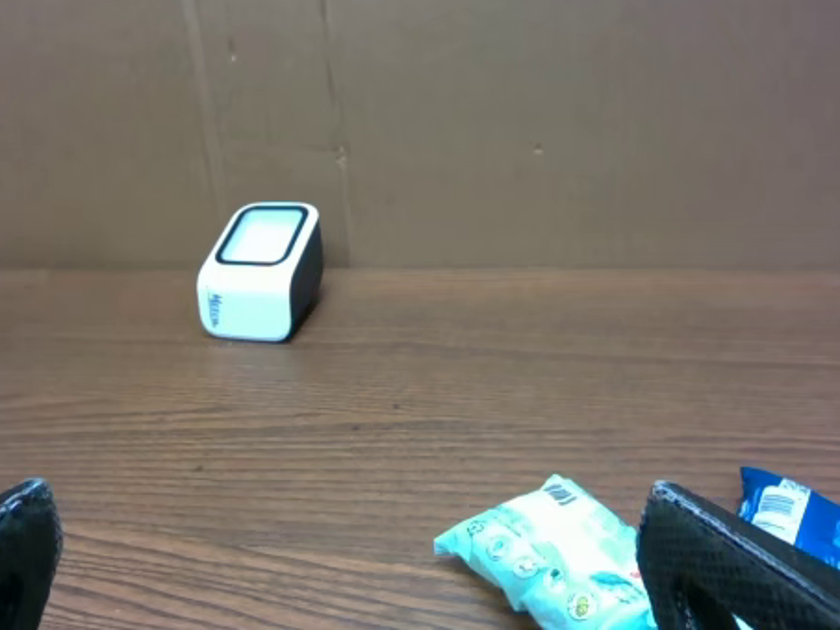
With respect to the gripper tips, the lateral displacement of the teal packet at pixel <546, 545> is 9 centimeters right.
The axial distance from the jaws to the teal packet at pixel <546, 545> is 12 centimeters.
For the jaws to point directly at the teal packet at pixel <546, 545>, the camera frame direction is down.
